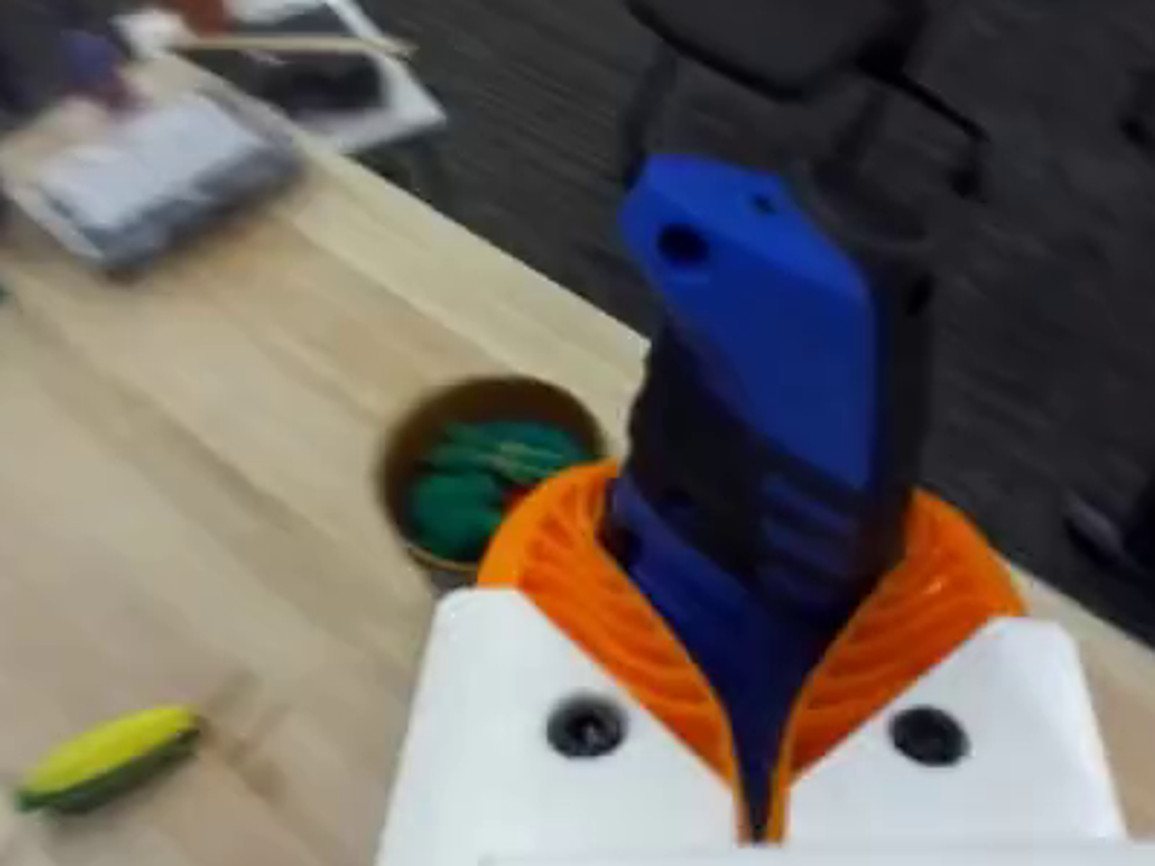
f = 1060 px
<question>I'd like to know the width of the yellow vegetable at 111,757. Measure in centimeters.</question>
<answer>4 centimeters or so.</answer>
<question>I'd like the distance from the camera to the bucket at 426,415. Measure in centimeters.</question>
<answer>Estimated at 66 centimeters.</answer>
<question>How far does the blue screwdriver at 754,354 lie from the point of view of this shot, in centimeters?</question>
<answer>Maybe 15 centimeters.</answer>
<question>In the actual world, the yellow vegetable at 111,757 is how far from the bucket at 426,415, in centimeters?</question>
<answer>Looks like 26 centimeters.</answer>
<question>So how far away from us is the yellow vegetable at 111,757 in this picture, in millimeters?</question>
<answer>Approximately 577 millimeters.</answer>
